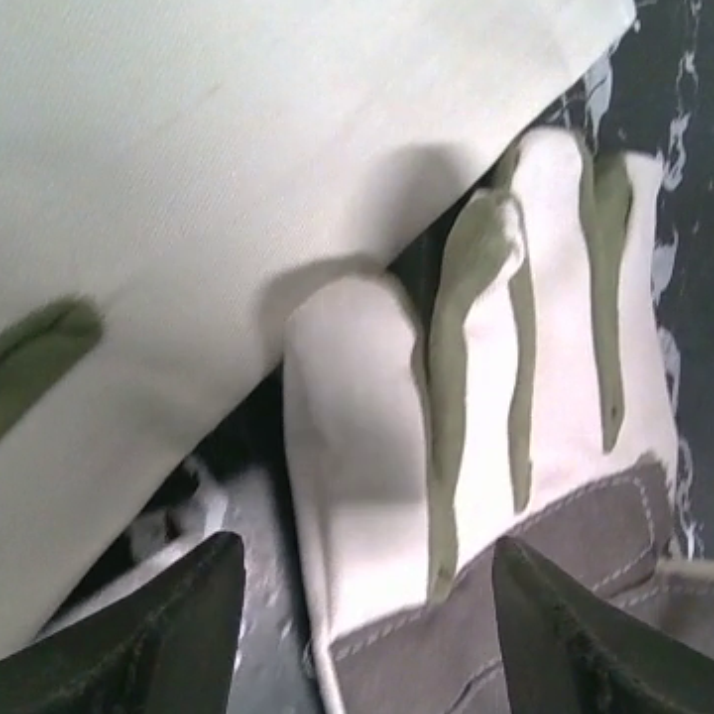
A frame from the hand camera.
Give the along-axis distance from the fingertip plane to the fabric at 163,149.
1. 0.039 meters
2. 0.149 meters
3. 0.077 meters
4. 0.291 meters
Answer: 1.
Relative to the hand, does the fabric at 163,149 fall on the left or right?
1. left
2. right
Answer: 1.
